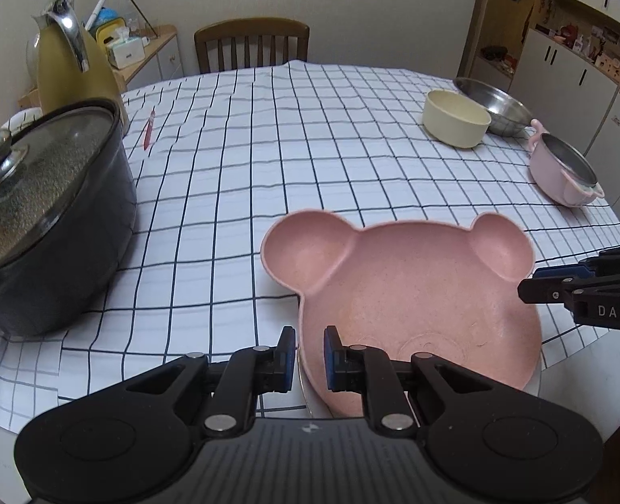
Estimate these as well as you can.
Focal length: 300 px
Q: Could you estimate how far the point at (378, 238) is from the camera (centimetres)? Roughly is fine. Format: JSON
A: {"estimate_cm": 22}
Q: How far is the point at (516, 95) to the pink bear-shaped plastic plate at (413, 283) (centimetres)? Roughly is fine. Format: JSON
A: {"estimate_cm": 281}
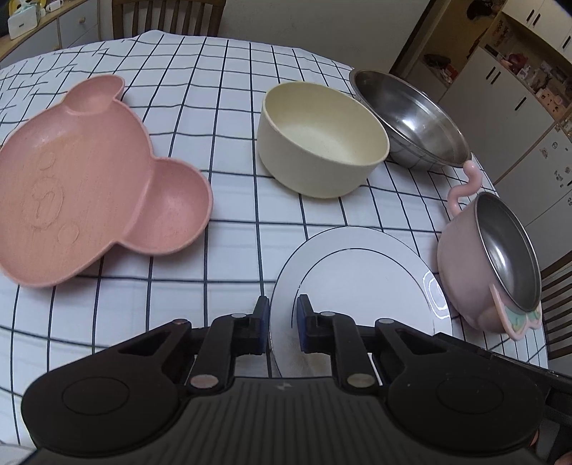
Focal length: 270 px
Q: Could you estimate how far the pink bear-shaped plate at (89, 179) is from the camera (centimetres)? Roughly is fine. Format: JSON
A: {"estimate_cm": 18}
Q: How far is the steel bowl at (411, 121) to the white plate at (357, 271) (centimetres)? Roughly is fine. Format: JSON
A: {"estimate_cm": 27}
